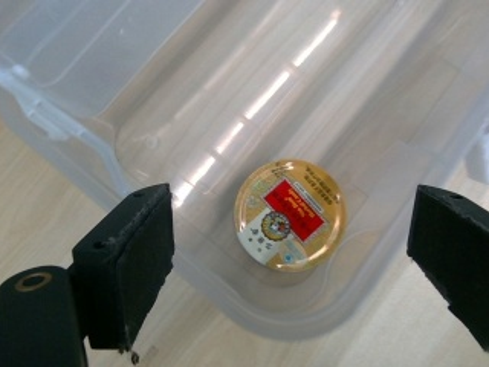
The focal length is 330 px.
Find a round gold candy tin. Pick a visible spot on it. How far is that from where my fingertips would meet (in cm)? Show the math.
Where the fingertips would meet: at (291, 205), depth ≈ 11.4 cm
Round gold candy tin: at (291, 210), depth ≈ 20.6 cm
Ahead = object depth - fingertip depth = 20.6 - 11.4 = 9.2 cm
Right of the fingertips ≈ 0.8 cm
Down from the fingertips ≈ 0.9 cm
Distance = sqrt(ahead^2 + right^2 + down^2) = sqrt(9.2^2 + 0.8^2 + 0.9^2) = 9.3 cm
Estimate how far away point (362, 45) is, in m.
0.256
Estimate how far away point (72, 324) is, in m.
0.053
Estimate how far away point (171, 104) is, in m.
0.250
